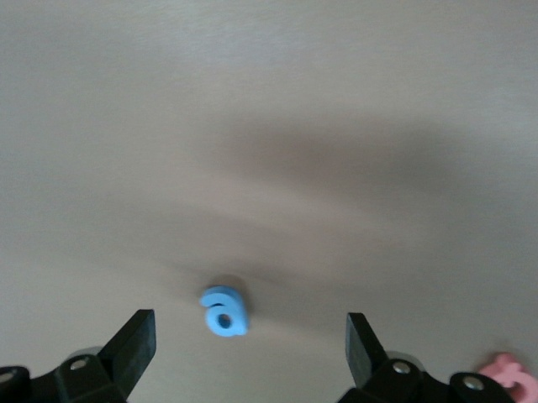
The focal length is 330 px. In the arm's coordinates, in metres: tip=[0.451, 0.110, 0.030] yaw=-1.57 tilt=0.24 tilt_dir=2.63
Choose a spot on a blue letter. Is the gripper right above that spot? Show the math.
Blue letter: pixel (225, 311)
Spot straight below the gripper: (262, 286)
Offset right in the picture ≈ -0.023 m
Offset up in the picture ≈ -0.015 m
Picture right, in the arm's axes = (cos(yaw), sin(yaw)) = (cos(-1.57), sin(-1.57)) = (0.001, -1.000)
Picture up, in the arm's axes = (-sin(yaw), cos(yaw)) = (1.000, 0.001)
Move = offset right × picture right + offset up × picture up = -0.023 × (0.001, -1.000) + (-0.015) × (1.000, 0.001) = (-0.015, 0.023) m
Goal = tip + move = (0.451, 0.110) + (-0.015, 0.023) = (0.436, 0.133) m
Length of the move = √((-0.015)² + 0.023²) = 0.027 m
Lined up (within 0.02 m)? 0.027 ≥ 0.02, so no
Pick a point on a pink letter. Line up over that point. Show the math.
Pink letter: pixel (508, 373)
Spot straight below the gripper: (262, 286)
Offset right in the picture ≈ 0.147 m
Offset up in the picture ≈ -0.047 m
Picture right, in the arm's axes = (cos(yaw), sin(yaw)) = (cos(-1.57), sin(-1.57)) = (0.001, -1.000)
Picture up, in the arm's axes = (-sin(yaw), cos(yaw)) = (1.000, 0.001)
Move = offset right × picture right + offset up × picture up = 0.147 × (0.001, -1.000) + (-0.047) × (1.000, 0.001) = (-0.047, -0.147) m
Goal = tip + move = (0.451, 0.110) + (-0.047, -0.147) = (0.404, -0.037) m
Length of the move = √((-0.047)² + (-0.147)²) = 0.154 m
Lined up to begin with (within 0.02 m)? 0.154 ≥ 0.02, so no
